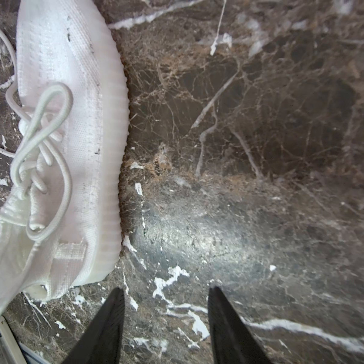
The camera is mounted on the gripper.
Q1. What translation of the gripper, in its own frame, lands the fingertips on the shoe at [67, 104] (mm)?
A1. The end effector reaches the shoe at [67, 104] with its fingertips after moving 65 millimetres to the left, 70 millimetres up and 86 millimetres forward.

